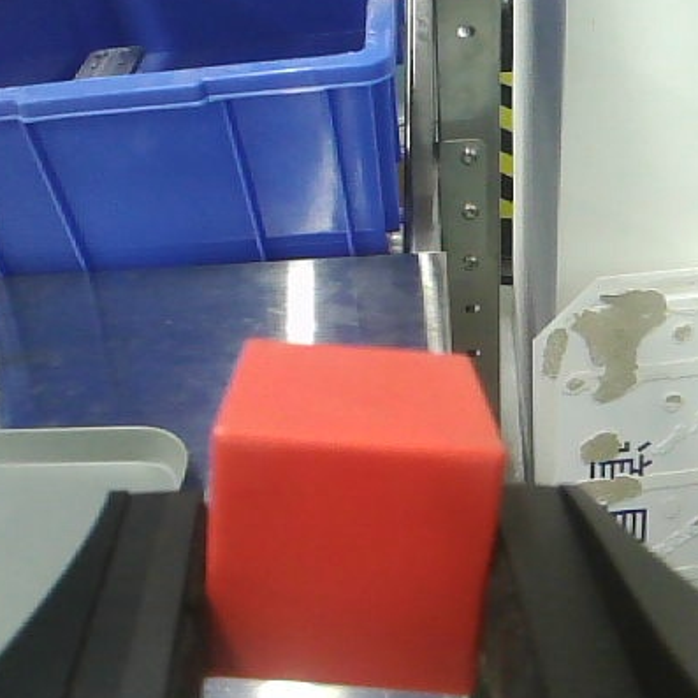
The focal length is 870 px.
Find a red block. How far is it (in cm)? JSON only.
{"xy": [356, 482], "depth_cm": 9.8}
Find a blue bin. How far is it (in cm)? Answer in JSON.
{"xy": [247, 143], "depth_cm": 56.6}
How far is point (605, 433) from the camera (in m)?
0.909
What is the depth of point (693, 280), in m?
0.830
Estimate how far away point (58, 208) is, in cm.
60.4
